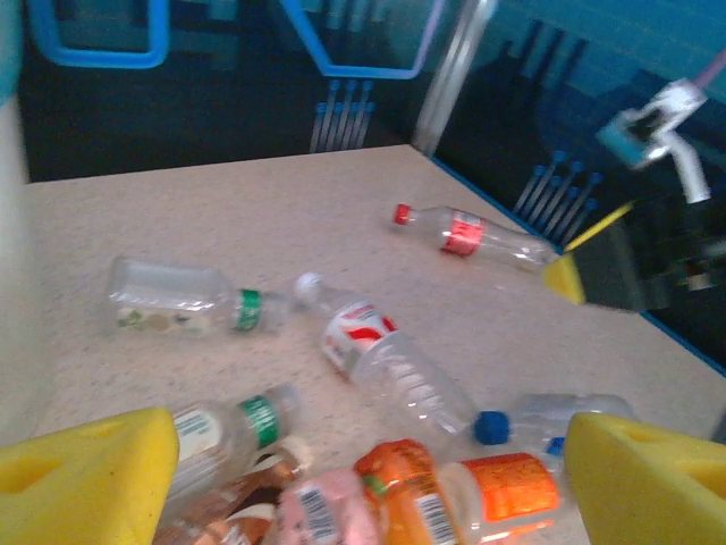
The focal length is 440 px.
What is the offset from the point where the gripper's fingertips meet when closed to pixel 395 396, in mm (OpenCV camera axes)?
(29, 83, 323)

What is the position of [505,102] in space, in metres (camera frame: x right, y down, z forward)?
(0.263, -0.312, 0.812)

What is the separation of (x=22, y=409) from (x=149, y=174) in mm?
399

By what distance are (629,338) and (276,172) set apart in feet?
1.939

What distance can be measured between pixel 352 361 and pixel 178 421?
16.4cm

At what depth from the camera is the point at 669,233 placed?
265 mm

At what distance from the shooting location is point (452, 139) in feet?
3.023

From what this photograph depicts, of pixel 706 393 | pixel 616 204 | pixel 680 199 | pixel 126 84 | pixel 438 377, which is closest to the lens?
pixel 680 199

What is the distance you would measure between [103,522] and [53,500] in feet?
0.045

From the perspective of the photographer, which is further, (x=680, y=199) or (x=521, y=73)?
(x=521, y=73)

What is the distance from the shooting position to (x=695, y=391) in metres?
0.580

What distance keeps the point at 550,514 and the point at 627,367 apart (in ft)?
1.045

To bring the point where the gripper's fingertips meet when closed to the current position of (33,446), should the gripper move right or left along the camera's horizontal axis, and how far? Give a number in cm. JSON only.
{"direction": "left", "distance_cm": 5.5}

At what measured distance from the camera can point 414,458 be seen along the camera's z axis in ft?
1.076

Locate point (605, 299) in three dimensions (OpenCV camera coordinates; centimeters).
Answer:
(15.5, 1.8, 28.1)

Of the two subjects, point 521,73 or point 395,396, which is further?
point 521,73

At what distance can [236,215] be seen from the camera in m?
0.602

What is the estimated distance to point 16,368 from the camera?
0.275 meters

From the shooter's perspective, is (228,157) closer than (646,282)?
No

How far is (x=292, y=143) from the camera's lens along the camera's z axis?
29.80 inches

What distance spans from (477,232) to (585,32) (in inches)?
14.55

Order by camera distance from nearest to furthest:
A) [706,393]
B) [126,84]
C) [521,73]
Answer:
[126,84]
[706,393]
[521,73]

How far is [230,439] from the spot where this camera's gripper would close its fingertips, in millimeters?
254

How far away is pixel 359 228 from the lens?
65.6cm

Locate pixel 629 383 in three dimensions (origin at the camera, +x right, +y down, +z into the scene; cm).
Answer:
(33.9, 14.2, 55.7)

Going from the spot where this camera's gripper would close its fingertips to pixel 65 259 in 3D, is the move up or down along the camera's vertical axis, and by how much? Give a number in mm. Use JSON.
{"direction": "up", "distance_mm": 47}

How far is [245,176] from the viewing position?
681 millimetres
